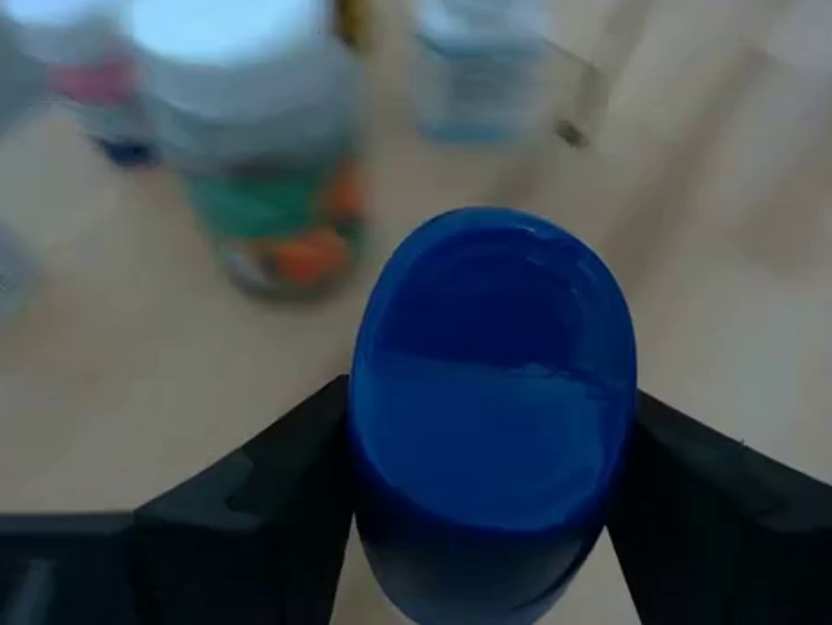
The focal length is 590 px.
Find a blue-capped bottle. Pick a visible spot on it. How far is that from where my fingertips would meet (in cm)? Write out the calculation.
Where the fingertips would meet: pixel (479, 408), depth ~ 11.0 cm
Blue-capped bottle: pixel (490, 400), depth ~ 7.9 cm
Forward = object depth - fingertip depth = 7.9 - 11.0 = -3.1 cm
Right of the fingertips ~ -0.1 cm
Down from the fingertips ~ -0.6 cm
Total distance = sqrt(forward**2 + right**2 + down**2) = sqrt((-3.1)**2 + (-0.1)**2 + (-0.6)**2) = 3.2 cm
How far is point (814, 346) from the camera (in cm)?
28.1
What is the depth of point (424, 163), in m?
0.267
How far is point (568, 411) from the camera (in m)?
0.079
